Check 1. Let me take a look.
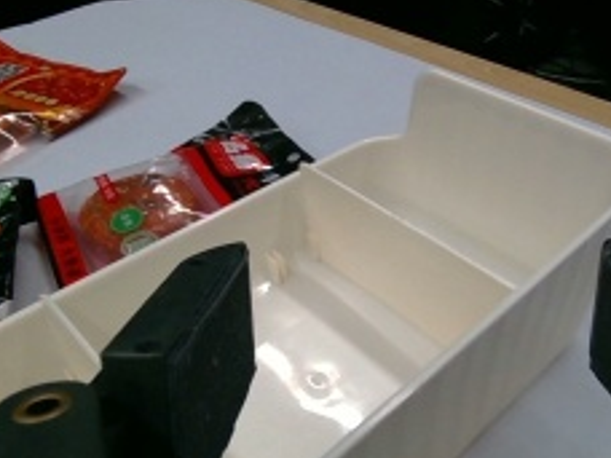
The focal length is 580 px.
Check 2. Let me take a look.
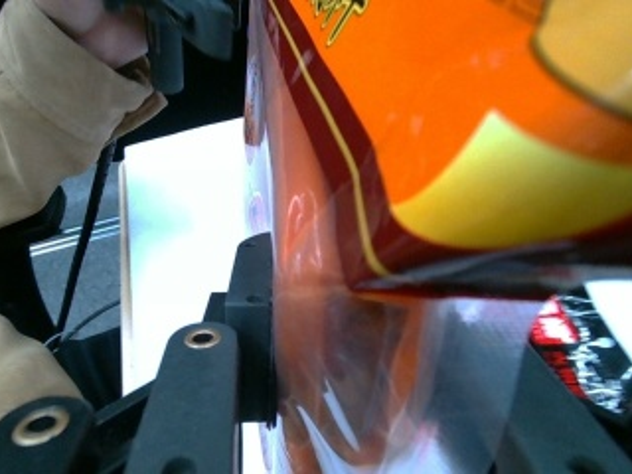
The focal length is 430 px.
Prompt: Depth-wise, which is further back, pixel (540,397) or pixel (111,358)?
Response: Pixel (111,358) is deeper.

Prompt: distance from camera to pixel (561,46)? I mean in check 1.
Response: Around 2.012 metres.

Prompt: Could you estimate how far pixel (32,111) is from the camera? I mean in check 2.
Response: Approximately 0.295 metres.

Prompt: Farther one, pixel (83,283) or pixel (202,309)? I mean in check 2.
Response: Pixel (83,283) lies farther out.

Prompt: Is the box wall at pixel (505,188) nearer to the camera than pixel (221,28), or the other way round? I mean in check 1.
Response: The box wall at pixel (505,188) is nearer the lens.

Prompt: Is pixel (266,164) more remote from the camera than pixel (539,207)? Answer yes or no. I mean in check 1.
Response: Yes.

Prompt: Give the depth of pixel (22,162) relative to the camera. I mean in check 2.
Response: Approximately 0.318 metres.

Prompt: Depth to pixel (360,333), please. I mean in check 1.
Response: Depth: 0.266 metres.

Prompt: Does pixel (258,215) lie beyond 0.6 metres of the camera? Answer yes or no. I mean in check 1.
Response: No.

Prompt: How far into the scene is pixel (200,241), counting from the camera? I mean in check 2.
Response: Looks like 0.401 metres.

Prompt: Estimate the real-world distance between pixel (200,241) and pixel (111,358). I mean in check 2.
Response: 0.142 metres

